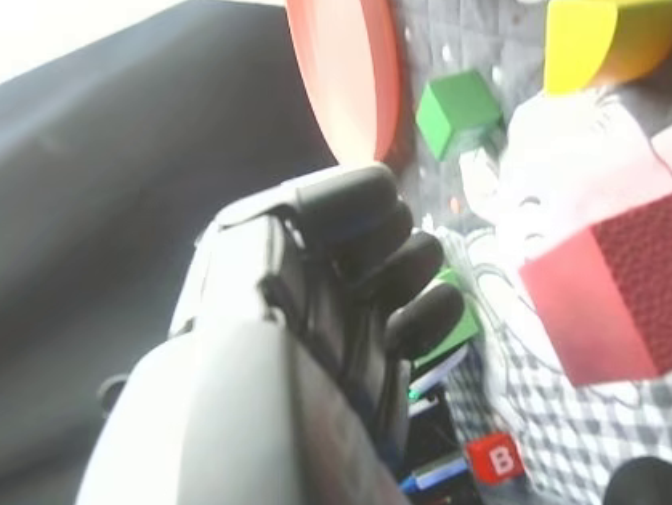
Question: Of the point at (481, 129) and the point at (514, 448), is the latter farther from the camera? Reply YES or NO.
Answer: YES

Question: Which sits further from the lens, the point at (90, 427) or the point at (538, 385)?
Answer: the point at (90, 427)

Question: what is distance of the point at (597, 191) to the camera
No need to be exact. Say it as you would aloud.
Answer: one hundred sixty-eight millimetres

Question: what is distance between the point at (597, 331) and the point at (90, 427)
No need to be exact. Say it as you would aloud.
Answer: three hundred fifty-eight millimetres

